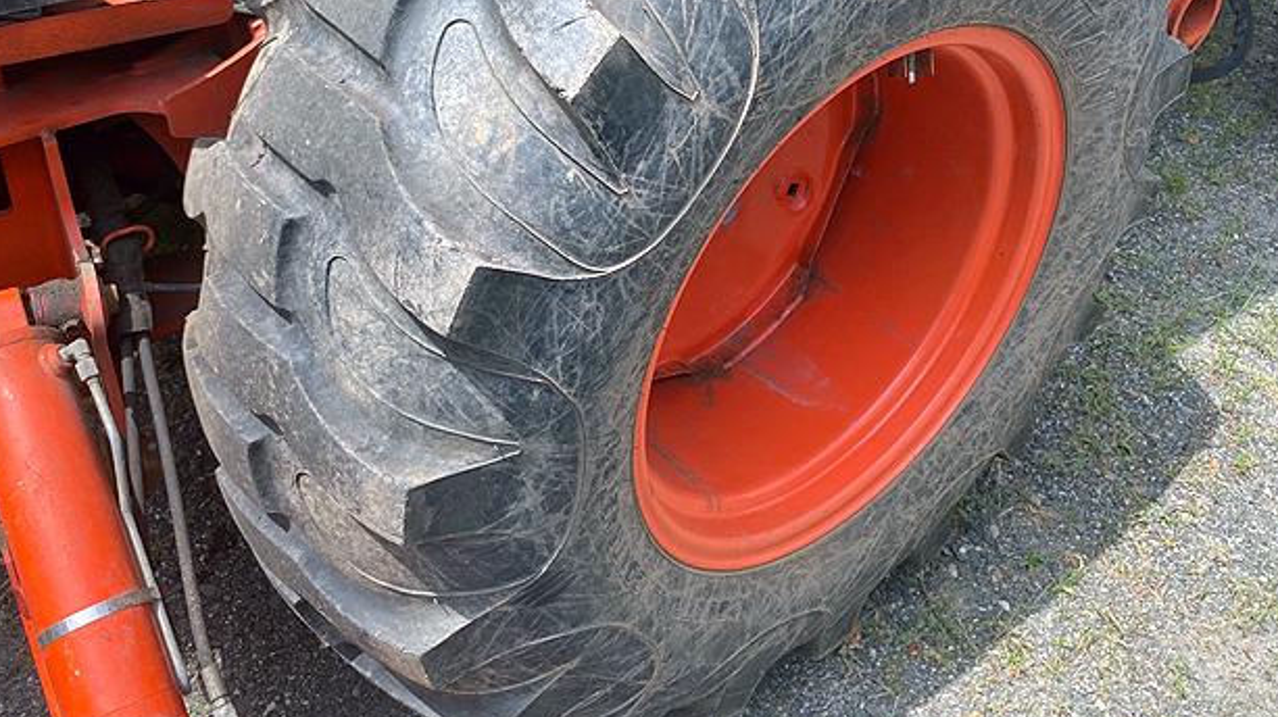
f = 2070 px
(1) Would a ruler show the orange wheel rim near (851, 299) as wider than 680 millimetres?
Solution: No
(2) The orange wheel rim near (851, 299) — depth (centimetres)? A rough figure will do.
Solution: 252 centimetres
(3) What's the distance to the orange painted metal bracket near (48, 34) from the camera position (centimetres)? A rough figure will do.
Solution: 212 centimetres
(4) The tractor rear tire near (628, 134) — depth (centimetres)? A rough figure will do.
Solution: 181 centimetres
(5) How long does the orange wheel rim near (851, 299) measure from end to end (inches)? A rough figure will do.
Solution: 29 inches
